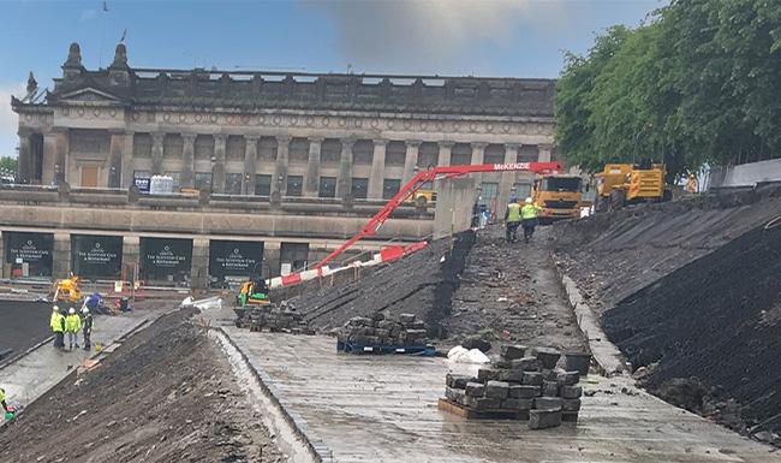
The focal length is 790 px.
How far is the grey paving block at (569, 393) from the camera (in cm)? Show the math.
Edges: (560, 392), (582, 392)
Actual size ≈ 25.3 cm
Size in the image = 582 - 560 = 22 px
Distance from the camera = focal length · actual size / size in the image = 790 · 25.3 / 22 = 908.5 cm
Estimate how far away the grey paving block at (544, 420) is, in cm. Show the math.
Edges: (528, 419), (561, 419)
Actual size ≈ 36.2 cm
Size in the image = 561 - 528 = 33 px
Distance from the camera = focal length · actual size / size in the image = 790 · 36.2 / 33 = 866.6 cm
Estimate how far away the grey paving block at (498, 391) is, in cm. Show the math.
Edges: (485, 388), (508, 391)
Actual size ≈ 26.0 cm
Size in the image = √((508 - 485)² + (391 - 388)²) = 23 px
Distance from the camera = focal length · actual size / size in the image = 790 · 26.0 / 23 = 893.0 cm
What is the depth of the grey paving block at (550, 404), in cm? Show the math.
Edges: (534, 403), (562, 403)
Actual size ≈ 31.2 cm
Size in the image = 562 - 534 = 28 px
Distance from the camera = focal length · actual size / size in the image = 790 · 31.2 / 28 = 880.3 cm
